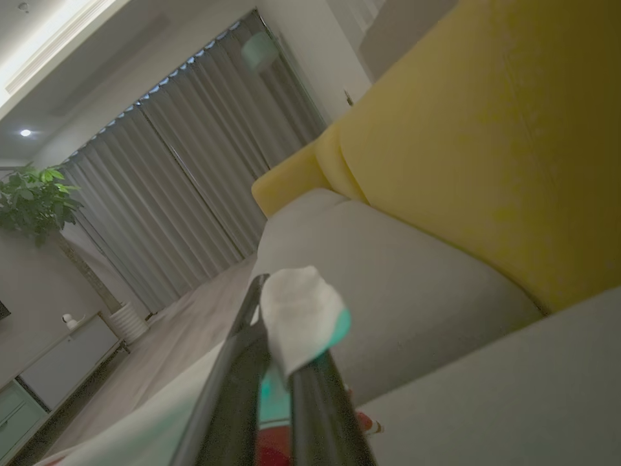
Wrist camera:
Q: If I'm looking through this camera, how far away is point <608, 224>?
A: I'd say 1.2 feet.
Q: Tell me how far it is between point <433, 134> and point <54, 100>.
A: It comes to 11.9 feet.
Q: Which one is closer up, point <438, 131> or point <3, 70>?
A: It looks like point <438, 131> is nearer.
